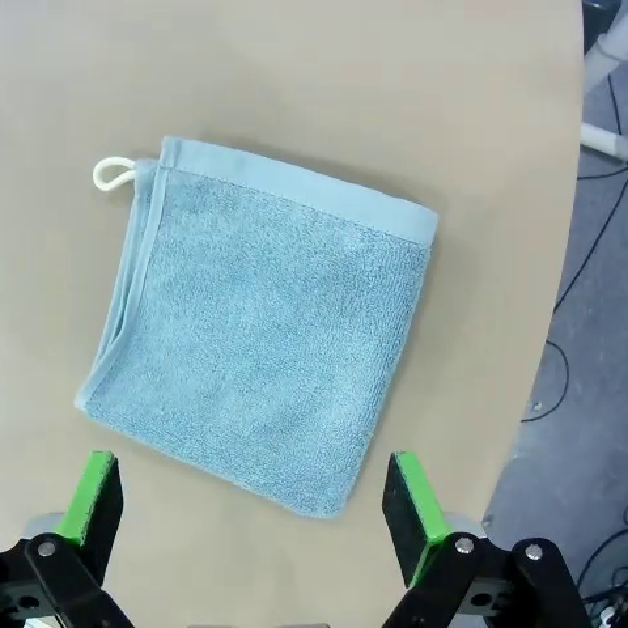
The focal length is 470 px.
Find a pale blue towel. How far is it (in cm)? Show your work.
Position in the image: (271, 278)
Edges: (204, 469), (297, 167)
Span in the image = √((297 - 204)² + (469 - 167)²) = 316 px
Real span ≈ 17.2 cm
Depth = focal length · real span / span in the image = 470 · 17.2 / 316 = 25.6 cm
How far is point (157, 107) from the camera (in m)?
0.277
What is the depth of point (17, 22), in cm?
30.1
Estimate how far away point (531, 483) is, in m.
1.048
